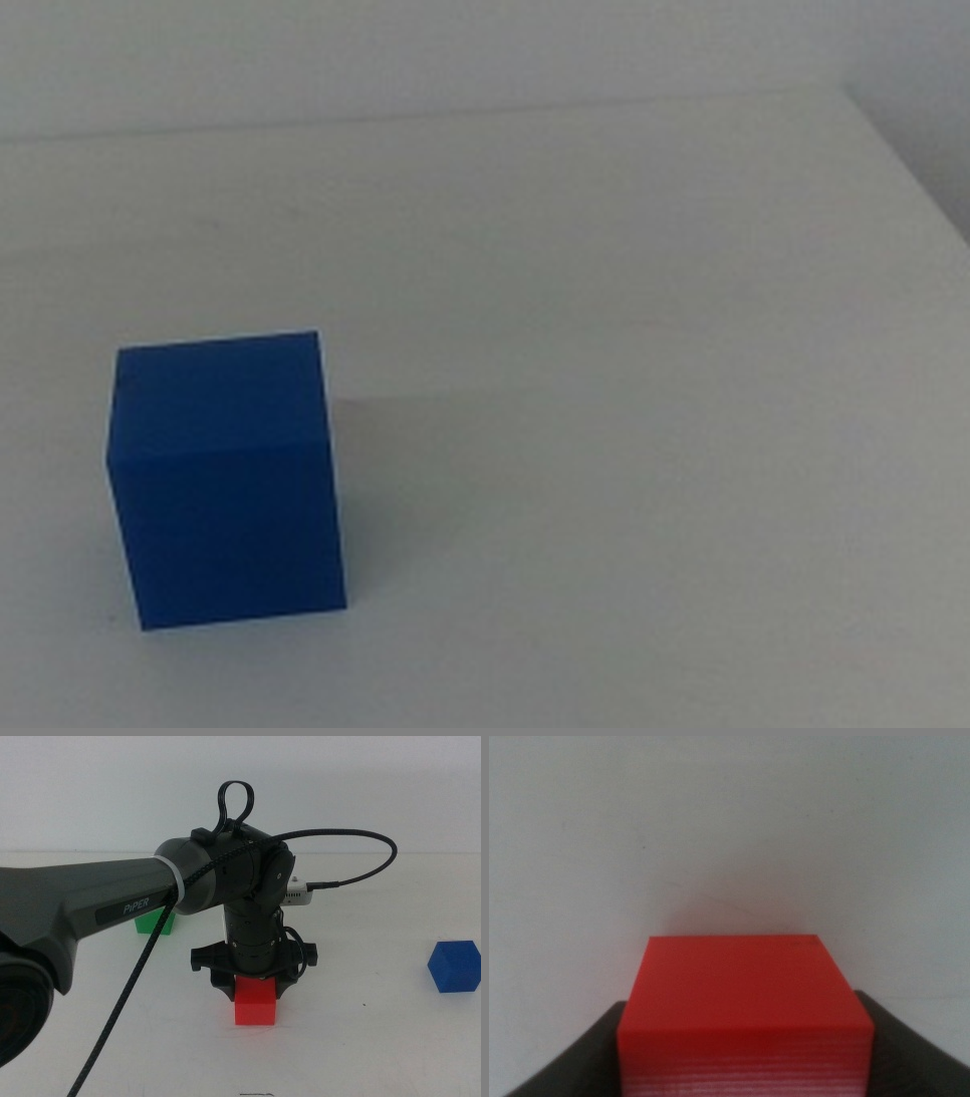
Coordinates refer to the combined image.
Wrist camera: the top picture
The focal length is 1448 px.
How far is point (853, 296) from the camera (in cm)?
47.1
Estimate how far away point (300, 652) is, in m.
0.347
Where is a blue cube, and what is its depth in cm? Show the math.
Location: (226, 479)
Opposite edges: (208, 343), (236, 620)
Apparent size = √((236 - 208)² + (620 - 343)²) = 278 px
Physical size ≈ 6.9 cm
Distance = focal length · physical size / apparent size = 1448 · 6.9 / 278 = 35.9 cm
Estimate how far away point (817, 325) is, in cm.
45.7
